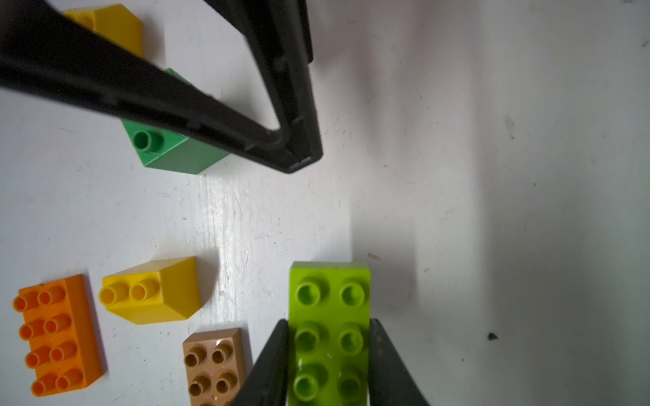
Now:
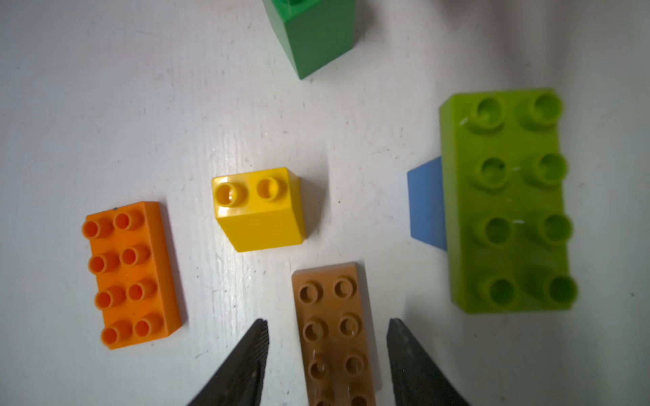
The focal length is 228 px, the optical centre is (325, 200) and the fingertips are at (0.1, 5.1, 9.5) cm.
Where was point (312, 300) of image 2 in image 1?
[195, 364]
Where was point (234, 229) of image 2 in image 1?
[125, 314]
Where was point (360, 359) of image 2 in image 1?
out of view
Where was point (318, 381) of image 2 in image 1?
out of view
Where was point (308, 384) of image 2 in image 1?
out of view
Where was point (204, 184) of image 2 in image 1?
[118, 261]
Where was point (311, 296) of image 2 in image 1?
[194, 361]
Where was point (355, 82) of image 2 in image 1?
[241, 177]
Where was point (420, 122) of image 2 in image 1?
[295, 213]
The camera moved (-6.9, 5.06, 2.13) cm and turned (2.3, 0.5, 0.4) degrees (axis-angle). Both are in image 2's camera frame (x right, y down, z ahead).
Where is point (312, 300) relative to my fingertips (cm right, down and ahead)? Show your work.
Match in image 1: (195, 364)
Lens distortion: small
Corrected for the turn = (195, 364) rotated by (-2.3, -0.5, -0.4) degrees = (190, 380)
Disparity in x = 190 - 312 = -122 px
Pixels from centre = 190 - 325 = -135 px
Depth = (focal length * move right - pixels from centre * move ahead) / disparity = (228 * (-6.9) - (-135) * 2.13) / (-122) = (-1573.2 - (-287.55)) / (-122) = -1285.65 / (-122) = 10.5 cm
Right of the camera: about -0.6 cm
Down from the camera: about 4.3 cm
Offset = (right, down, depth) - fingertips = (-0.6, 4.3, 10.5) - (0.1, 5.1, 9.5) = (-0.7, -0.8, 1.0) cm
Between the fingers? maybe
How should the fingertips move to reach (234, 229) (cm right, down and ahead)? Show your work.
Match in image 1: (125, 314)
Lens distortion: small
Corrected for the turn = (125, 314) rotated by (-2.3, -0.5, -0.4) degrees = (118, 328)
Disparity in x = 118 - 234 = -116 px
Pixels from centre = 118 - 325 = -207 px
Depth = (focal length * move right - pixels from centre * move ahead) / disparity = (228 * (-6.9) - (-207) * 2.13) / (-116) = (-1573.2 - (-440.91)) / (-116) = -1132.29 / (-116) = 9.8 cm
Right of the camera = (x - centre x) * depth / focal length = (234 - 325) * 9.8 / 228 = -3.9 cm
Down from the camera = (y - centre y) * depth / focal length = (229 - 200) * 9.8 / 228 = 1.2 cm
Offset = (right, down, depth) - fingertips = (-3.9, 1.2, 9.8) - (0.1, 5.1, 9.5) = (-4.0, -3.9, 0.3) cm
Between the fingers? no
